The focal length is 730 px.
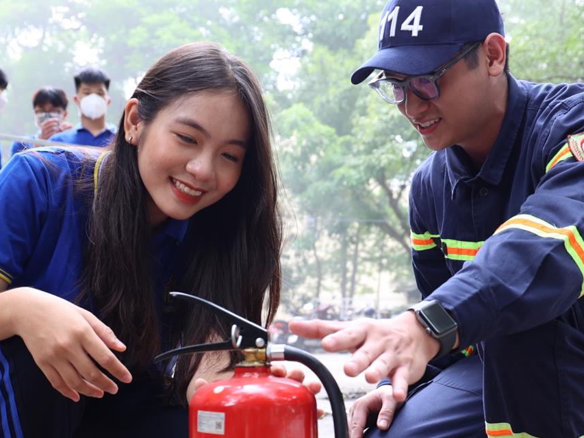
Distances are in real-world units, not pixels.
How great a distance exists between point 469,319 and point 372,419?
86cm

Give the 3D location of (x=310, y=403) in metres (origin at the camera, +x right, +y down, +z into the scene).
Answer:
(0.03, 0.32, 1.25)

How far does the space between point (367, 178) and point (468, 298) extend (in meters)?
10.8

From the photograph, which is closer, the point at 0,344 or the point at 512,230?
the point at 512,230

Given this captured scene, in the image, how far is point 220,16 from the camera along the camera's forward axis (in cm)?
2013

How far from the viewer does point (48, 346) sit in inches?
51.4

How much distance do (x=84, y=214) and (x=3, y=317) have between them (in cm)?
38

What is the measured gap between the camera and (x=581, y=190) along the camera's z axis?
4.45 feet

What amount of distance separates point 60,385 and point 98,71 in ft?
11.4

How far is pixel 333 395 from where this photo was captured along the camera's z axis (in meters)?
1.22

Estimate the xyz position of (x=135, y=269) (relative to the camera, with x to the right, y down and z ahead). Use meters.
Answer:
(-0.36, 0.12, 1.70)

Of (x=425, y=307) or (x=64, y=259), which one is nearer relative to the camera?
(x=425, y=307)

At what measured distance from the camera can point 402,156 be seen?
405 inches

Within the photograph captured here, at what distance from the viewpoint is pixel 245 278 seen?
183 cm

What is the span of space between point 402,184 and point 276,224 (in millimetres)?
10231

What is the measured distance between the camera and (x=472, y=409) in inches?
68.1

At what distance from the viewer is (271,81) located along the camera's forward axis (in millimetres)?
16189

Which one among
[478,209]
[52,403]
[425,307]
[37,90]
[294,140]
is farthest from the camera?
[294,140]

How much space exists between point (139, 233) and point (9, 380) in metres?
0.45

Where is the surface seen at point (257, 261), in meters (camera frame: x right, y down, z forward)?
(-0.09, 0.11, 1.85)

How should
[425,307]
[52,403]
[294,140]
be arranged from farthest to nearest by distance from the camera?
[294,140], [52,403], [425,307]

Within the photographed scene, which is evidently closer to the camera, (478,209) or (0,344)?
(0,344)

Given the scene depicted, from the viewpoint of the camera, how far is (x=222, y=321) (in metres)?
1.70
